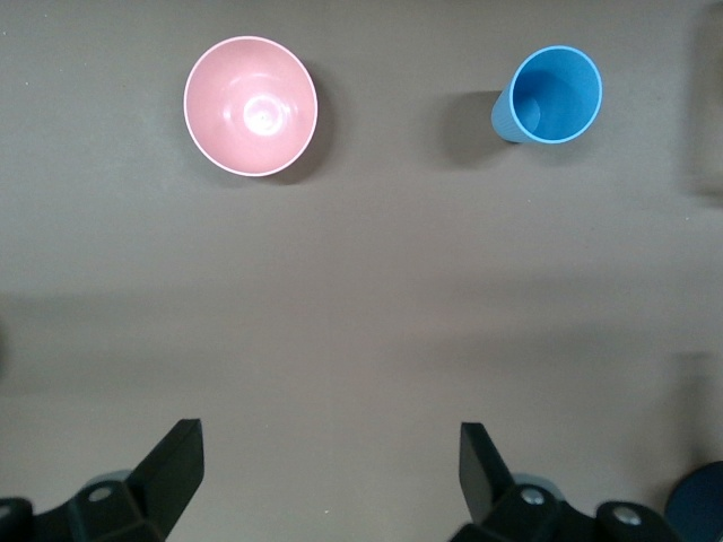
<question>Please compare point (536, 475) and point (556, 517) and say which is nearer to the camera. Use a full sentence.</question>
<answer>Of point (536, 475) and point (556, 517), nearest the camera position is point (556, 517).</answer>
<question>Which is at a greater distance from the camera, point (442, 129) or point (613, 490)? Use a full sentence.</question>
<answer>Of point (442, 129) and point (613, 490), the one with the larger depth is point (613, 490).</answer>
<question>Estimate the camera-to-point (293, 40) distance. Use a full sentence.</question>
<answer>From where the picture was taken, point (293, 40) is about 18.7 inches away.</answer>
